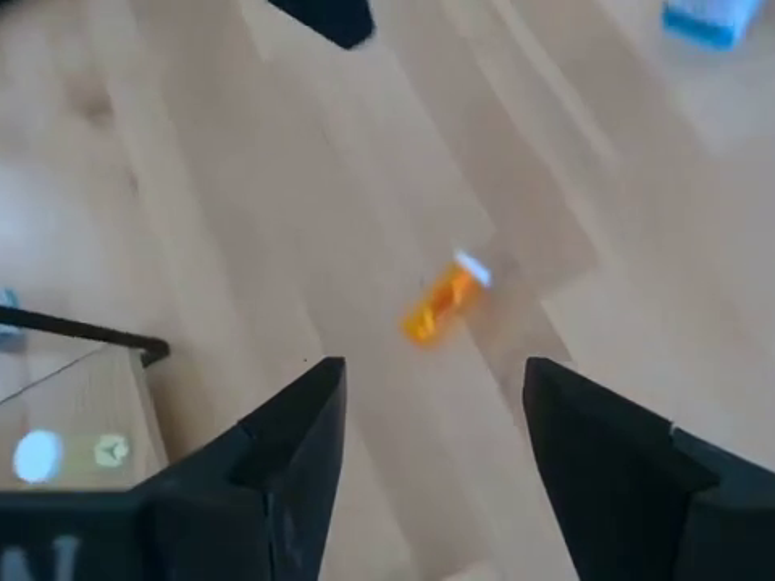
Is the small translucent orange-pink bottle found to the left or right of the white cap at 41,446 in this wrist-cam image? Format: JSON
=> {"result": "right"}
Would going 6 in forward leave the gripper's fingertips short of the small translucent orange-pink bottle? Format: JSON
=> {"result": true}
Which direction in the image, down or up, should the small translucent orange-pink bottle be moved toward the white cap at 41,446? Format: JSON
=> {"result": "down"}
